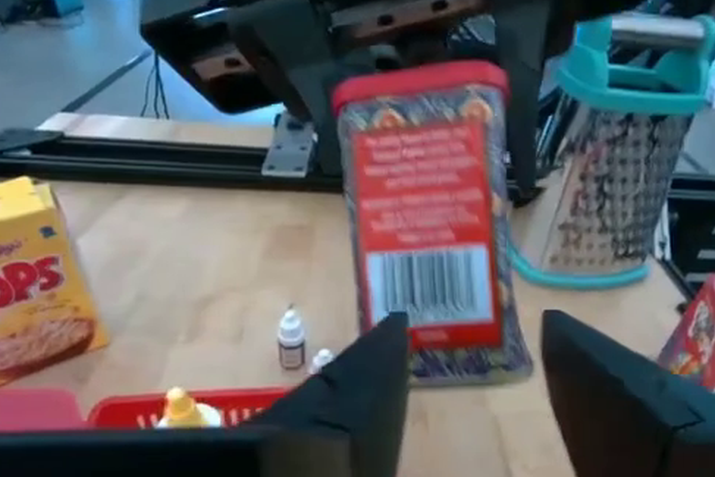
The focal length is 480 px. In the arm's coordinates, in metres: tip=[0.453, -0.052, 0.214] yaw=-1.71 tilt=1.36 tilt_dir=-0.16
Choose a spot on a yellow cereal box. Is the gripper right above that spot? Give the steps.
Yellow cereal box: pixel (28, 325)
Spot straight below the gripper: (465, 356)
Error right in the image ~ -0.249 m
Error up in the image ~ 0.144 m
Image right, in the arm's axes = (cos(yaw), sin(yaw)) = (cos(-1.71), sin(-1.71)) = (-0.139, -0.990)
Image up, in the arm's axes = (-sin(yaw), cos(yaw)) = (0.990, -0.139)
Move = error right * image right + error up * image up = -0.249 * (-0.139, -0.990) + 0.144 * (0.990, -0.139) = (0.177, 0.226) m
New position = tip + move = (0.453, -0.052) + (0.177, 0.226) = (0.630, 0.174) m
Distance to move = sqrt(0.177**2 + 0.226**2) = 0.287 m
Lined up (within 0.02 m)? 0.287 >= 0.02, so no
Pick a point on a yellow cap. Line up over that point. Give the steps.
Yellow cap: pixel (181, 413)
Spot straight below the gripper: (465, 356)
Error right in the image ~ -0.101 m
Error up in the image ~ 0.046 m, after correcting for the viewing angle (in raw pixels, the point is below the landing spot)
Image right, in the arm's axes = (cos(yaw), sin(yaw)) = (cos(-1.71), sin(-1.71)) = (-0.139, -0.990)
Image up, in the arm's axes = (-sin(yaw), cos(yaw)) = (0.990, -0.139)
Move = error right * image right + error up * image up = -0.101 * (-0.139, -0.990) + 0.046 * (0.990, -0.139) = (0.060, 0.094) m
New position = tip + move = (0.453, -0.052) + (0.060, 0.094) = (0.513, 0.042) m
Distance to move = sqrt(0.060**2 + 0.094**2) = 0.112 m
Already lined up (within 0.02 m)? 0.112 >= 0.02, so no
